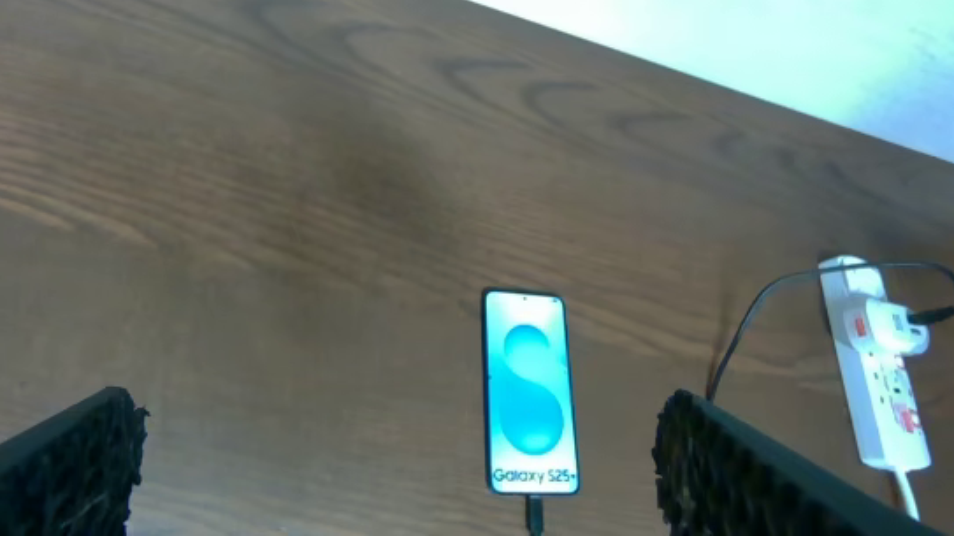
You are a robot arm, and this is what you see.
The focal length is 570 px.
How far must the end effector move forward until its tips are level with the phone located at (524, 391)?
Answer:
0.282 meters.
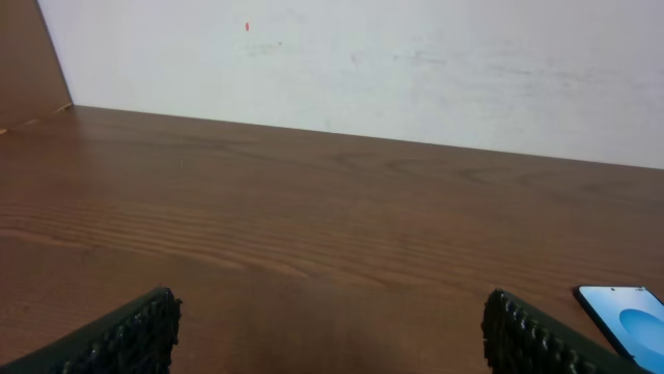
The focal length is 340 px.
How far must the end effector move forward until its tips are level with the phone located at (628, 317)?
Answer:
0.148 meters.
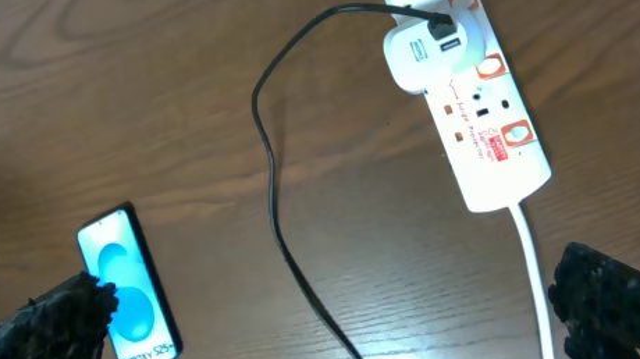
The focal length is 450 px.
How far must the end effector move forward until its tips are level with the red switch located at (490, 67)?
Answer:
0.260 meters.
